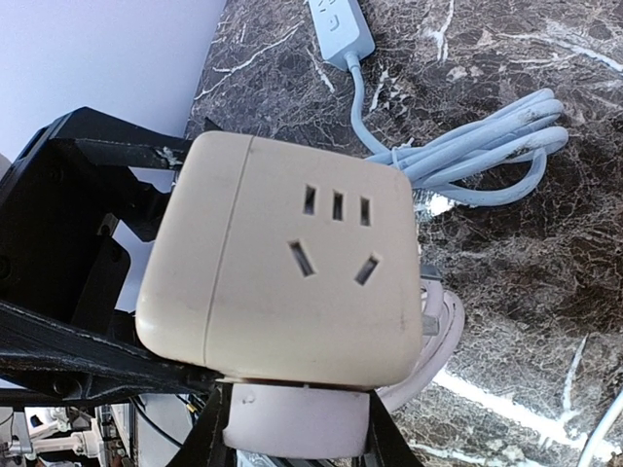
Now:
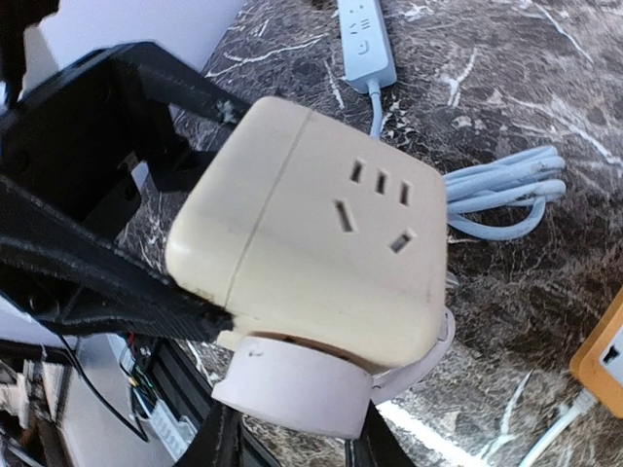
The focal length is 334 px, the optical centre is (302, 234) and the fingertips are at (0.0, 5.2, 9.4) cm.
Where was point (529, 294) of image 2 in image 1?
[569, 247]
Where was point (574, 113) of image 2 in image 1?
[574, 32]
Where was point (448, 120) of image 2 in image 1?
[441, 75]
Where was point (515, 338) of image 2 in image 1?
[563, 300]
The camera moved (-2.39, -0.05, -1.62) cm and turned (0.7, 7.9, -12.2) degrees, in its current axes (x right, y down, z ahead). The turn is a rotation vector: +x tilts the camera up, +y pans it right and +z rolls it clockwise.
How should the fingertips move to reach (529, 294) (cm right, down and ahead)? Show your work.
Match in image 1: (569, 247)
Lens distortion: too large to triangulate
Depth ≈ 17.9 cm
Right of the camera ≈ 14.6 cm
Down from the camera ≈ 3.9 cm
From the fingertips = (right, down, depth) − fingertips = (14.6, 3.9, 17.9) − (0.0, 5.2, 9.4) = (14.6, -1.3, 8.5) cm
Is that point where the fingertips would close? no
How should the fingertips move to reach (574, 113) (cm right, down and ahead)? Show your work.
Match in image 1: (574, 32)
Lens distortion: too large to triangulate
Depth ≈ 17.9 cm
Right of the camera ≈ 20.2 cm
Down from the camera ≈ -9.0 cm
From the fingertips = (right, down, depth) − fingertips = (20.2, -9.0, 17.9) − (0.0, 5.2, 9.4) = (20.2, -14.2, 8.5) cm
Is that point where the fingertips would close? no
